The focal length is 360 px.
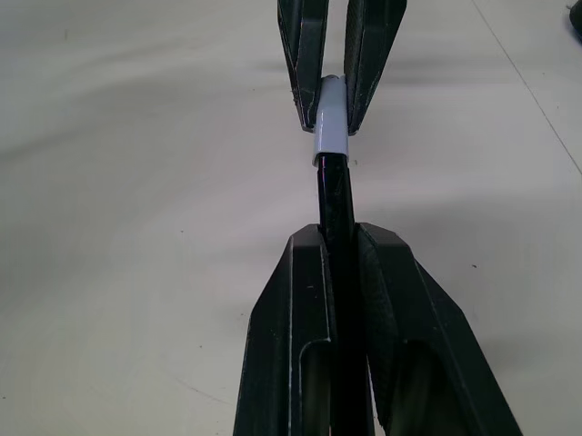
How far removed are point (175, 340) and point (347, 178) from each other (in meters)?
0.13

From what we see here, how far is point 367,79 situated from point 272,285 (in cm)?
6.9

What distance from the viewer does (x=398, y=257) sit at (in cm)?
7.1

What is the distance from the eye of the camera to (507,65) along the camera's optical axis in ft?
1.01

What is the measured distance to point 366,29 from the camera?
0.10 metres

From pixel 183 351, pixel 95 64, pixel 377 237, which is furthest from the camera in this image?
pixel 95 64

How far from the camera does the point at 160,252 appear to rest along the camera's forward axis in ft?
0.64

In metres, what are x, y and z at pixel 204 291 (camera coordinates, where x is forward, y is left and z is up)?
(0.186, 0.043, -0.038)

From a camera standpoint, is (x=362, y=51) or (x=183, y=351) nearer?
(x=362, y=51)

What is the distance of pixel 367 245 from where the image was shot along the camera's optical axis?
0.258ft

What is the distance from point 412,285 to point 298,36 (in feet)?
0.25

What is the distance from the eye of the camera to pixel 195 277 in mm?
189

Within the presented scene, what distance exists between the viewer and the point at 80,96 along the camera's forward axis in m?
0.25

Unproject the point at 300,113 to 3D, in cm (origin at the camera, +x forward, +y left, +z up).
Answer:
(10.9, -0.4, 3.2)

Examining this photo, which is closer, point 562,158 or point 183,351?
point 183,351

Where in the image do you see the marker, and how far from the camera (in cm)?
[336, 205], 9.2 cm

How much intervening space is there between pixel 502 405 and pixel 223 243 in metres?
0.16

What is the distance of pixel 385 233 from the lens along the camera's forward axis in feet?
0.28
